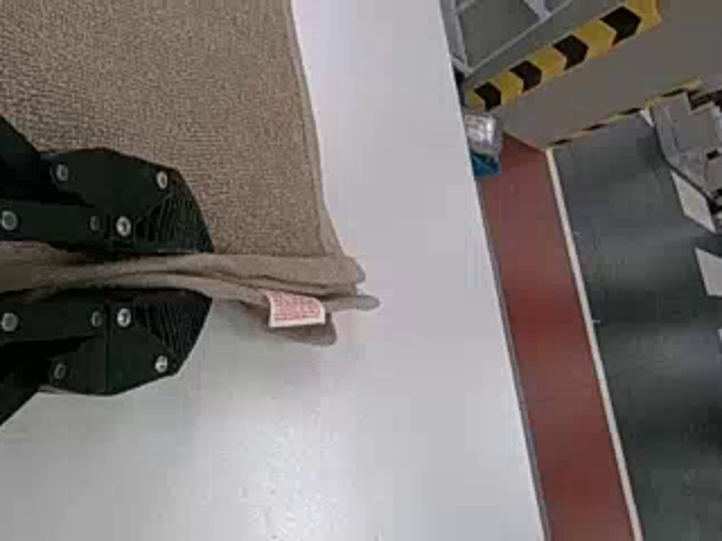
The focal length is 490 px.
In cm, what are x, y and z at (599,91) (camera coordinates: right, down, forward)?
(105.8, -79.9, 213.7)

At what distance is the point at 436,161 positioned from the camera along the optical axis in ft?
1.199

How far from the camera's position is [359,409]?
0.848ft

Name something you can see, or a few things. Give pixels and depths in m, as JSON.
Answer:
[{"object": "little white tag", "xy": [296, 312], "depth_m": 0.219}]

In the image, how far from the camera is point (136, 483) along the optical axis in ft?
0.583

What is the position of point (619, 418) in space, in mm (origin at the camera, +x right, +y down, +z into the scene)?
(1448, 829, 2699)

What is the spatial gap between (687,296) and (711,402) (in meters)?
0.972

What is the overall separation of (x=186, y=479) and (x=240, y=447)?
2.5 centimetres

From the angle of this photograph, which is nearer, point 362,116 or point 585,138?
point 362,116

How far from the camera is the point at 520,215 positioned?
2.455 meters

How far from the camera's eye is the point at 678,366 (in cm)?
374.9

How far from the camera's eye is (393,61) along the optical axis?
358 mm

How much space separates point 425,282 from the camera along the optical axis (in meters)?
0.321

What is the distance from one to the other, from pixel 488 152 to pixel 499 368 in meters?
1.797

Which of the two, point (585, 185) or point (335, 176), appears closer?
point (335, 176)

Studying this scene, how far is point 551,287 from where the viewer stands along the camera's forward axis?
251.3cm

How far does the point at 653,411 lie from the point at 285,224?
3.583 metres

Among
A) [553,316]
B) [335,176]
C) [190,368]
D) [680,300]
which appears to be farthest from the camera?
[680,300]
